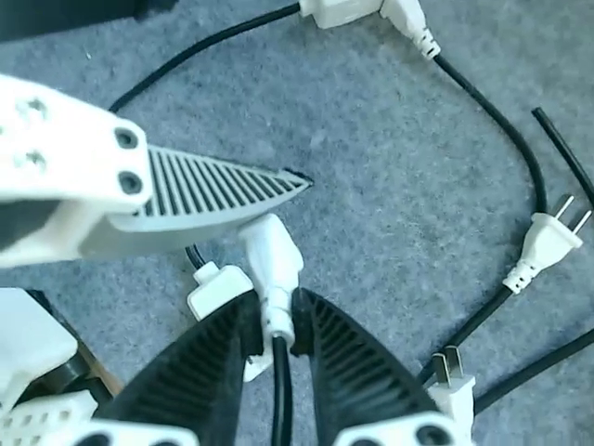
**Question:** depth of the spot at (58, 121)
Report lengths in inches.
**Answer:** 3.7 in

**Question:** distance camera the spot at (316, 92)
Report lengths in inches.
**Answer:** 8.9 in

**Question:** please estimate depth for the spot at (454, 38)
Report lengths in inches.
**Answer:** 9.1 in

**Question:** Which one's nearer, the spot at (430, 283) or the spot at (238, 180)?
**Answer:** the spot at (238, 180)

